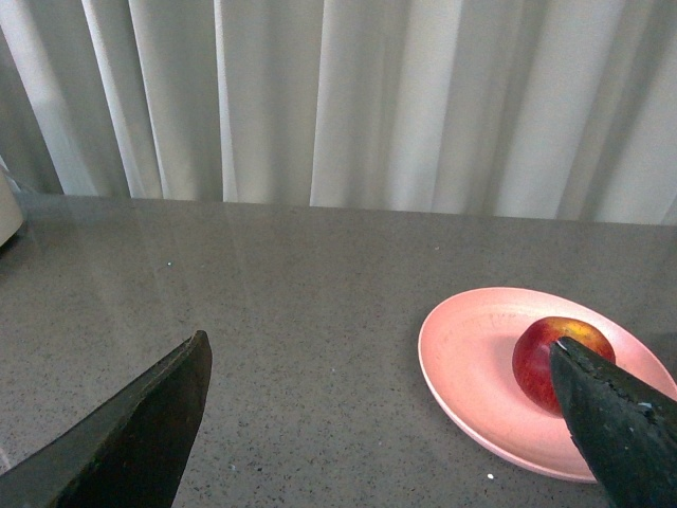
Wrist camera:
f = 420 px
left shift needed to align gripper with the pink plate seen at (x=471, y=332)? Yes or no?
no
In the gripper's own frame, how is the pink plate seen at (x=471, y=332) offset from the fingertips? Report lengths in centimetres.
right 13.7, down 22.8 and forward 28.0
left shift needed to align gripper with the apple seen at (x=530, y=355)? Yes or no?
no
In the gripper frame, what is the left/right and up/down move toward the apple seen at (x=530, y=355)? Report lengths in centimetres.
right 15.7 and down 18.2
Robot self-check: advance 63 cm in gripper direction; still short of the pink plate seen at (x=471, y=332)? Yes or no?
no
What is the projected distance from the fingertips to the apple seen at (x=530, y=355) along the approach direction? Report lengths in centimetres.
19.4
